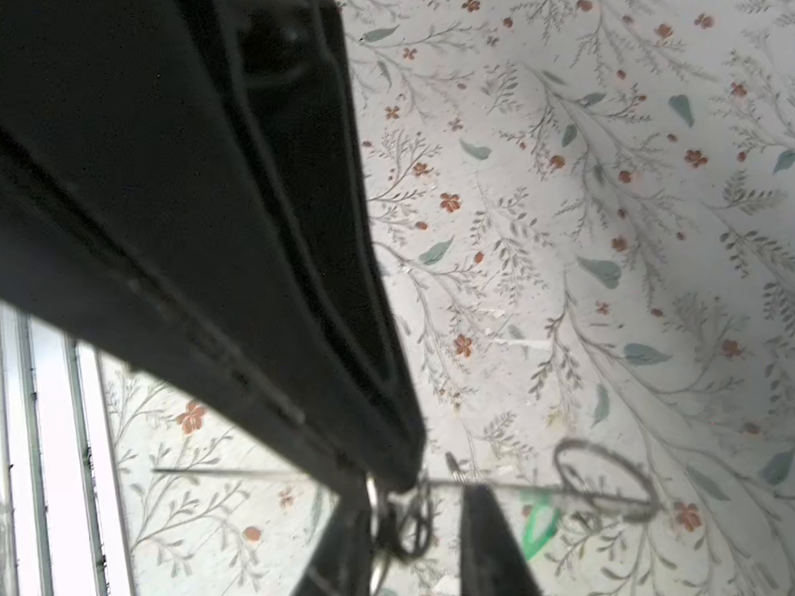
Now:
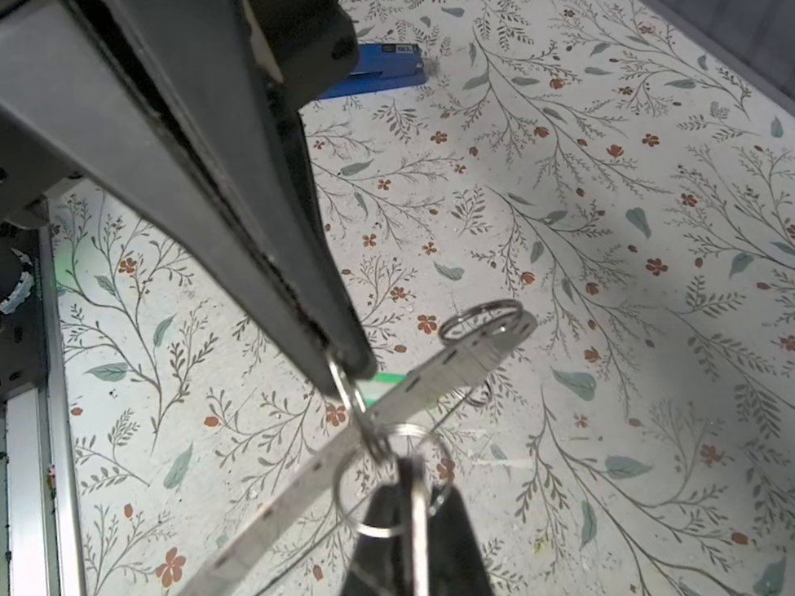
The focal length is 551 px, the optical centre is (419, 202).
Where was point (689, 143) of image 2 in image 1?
[746, 26]
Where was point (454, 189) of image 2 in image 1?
[485, 63]
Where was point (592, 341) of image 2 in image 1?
[620, 230]
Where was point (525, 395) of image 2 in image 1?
[547, 279]
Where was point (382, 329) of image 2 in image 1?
[402, 205]
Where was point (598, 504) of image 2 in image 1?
[612, 387]
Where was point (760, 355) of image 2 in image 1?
[794, 255]
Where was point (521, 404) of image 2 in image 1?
[542, 288]
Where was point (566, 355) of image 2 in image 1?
[592, 243]
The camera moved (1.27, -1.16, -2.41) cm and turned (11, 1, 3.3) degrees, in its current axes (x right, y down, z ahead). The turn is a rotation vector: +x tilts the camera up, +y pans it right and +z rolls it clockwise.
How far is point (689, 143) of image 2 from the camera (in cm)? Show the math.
Same point in image 1: (746, 26)
Lens distortion: small, but non-square pixels can throw off triangulation
Depth ≈ 54.9 cm
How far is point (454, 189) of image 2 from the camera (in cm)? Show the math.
Same point in image 1: (485, 63)
Lens distortion: small, but non-square pixels can throw off triangulation
Depth ≈ 52.6 cm
